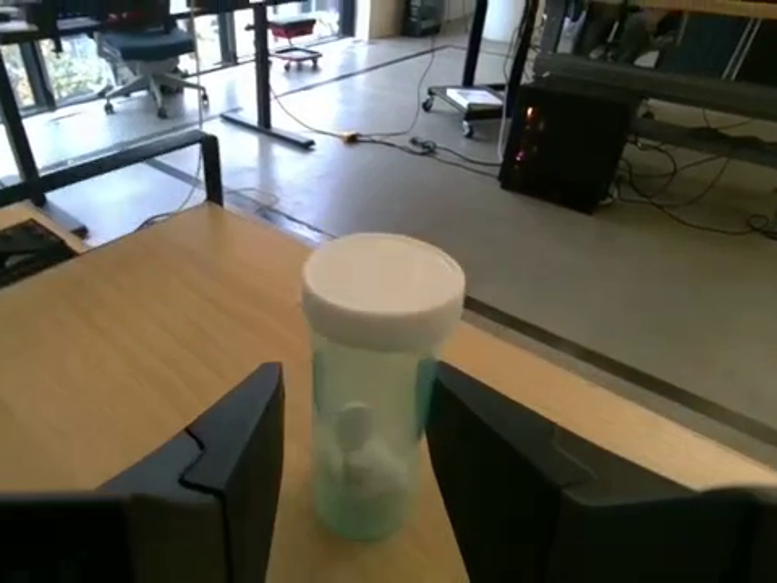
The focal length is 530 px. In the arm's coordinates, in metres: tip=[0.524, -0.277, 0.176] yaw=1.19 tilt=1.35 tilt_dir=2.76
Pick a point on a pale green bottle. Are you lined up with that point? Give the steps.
Pale green bottle: at (379, 381)
Spot straight below the gripper: (363, 381)
Offset right in the picture ~ 0.001 m
Offset up in the picture ~ -0.018 m
Picture right, in the arm's axes = (cos(yaw), sin(yaw)) = (cos(1.19), sin(1.19)) = (0.372, 0.928)
Picture up, in the arm's axes = (-sin(yaw), cos(yaw)) = (-0.928, 0.372)
Move = offset right * picture right + offset up * picture up = 0.001 * (0.372, 0.928) + (-0.018) * (-0.928, 0.372) = (0.017, -0.006) m
Goal = tip + move = (0.524, -0.277) + (0.017, -0.006) = (0.541, -0.283) m
Length of the move = sqrt(0.017**2 + (-0.006)**2) = 0.018 m
Lined up (within 0.02 m)? 0.018 < 0.02, so yes
